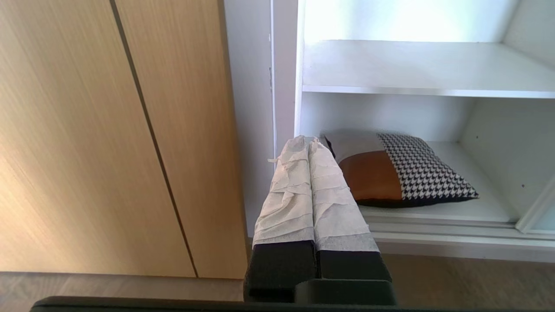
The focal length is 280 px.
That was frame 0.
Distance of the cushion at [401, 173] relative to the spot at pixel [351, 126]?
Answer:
About 17.2in.
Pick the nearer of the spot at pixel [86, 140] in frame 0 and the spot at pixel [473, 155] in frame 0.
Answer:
The spot at pixel [86, 140] in frame 0.
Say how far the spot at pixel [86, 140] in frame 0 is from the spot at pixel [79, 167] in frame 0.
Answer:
About 3.5in.
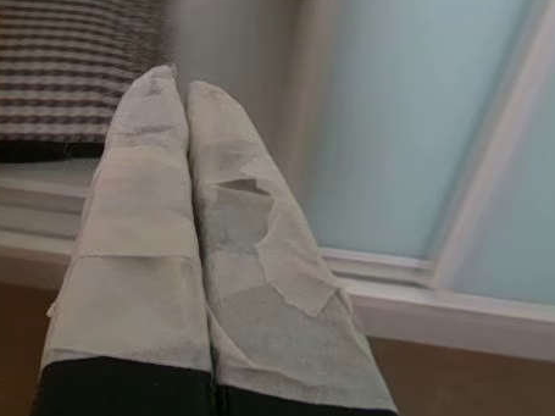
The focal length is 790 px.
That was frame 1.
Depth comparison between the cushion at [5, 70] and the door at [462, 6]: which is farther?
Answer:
The cushion.
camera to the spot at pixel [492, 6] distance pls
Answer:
About 27.8in.
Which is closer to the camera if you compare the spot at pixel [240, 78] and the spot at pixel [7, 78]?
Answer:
The spot at pixel [7, 78].
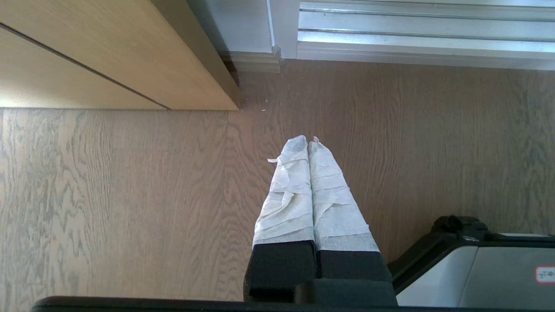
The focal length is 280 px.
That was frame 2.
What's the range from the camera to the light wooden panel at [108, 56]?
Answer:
About 13.0in.
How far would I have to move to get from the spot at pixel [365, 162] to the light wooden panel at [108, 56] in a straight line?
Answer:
About 20.8in.
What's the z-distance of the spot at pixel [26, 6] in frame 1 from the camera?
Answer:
About 41.3in.
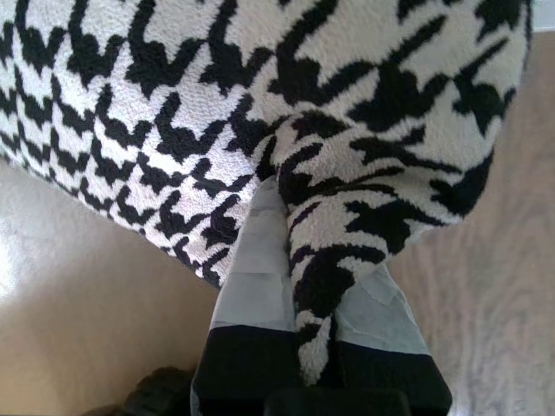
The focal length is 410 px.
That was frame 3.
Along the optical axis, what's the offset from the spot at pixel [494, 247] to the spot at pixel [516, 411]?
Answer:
About 2.0in.
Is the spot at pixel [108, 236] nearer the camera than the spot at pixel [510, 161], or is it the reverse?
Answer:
The spot at pixel [510, 161].
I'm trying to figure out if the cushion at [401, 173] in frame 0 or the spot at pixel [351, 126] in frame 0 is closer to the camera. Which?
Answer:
The cushion at [401, 173] in frame 0.
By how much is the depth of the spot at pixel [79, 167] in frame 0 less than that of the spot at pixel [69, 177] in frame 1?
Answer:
16.0in.
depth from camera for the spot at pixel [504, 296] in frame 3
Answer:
About 12.9in.
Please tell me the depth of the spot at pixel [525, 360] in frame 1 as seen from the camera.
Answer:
About 41.9in.
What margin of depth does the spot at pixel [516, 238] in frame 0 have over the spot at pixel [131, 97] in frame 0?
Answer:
About 15.6in.
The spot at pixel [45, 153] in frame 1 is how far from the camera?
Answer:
About 37.9in.
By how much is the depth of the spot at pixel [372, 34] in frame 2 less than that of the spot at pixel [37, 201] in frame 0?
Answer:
4.4in.
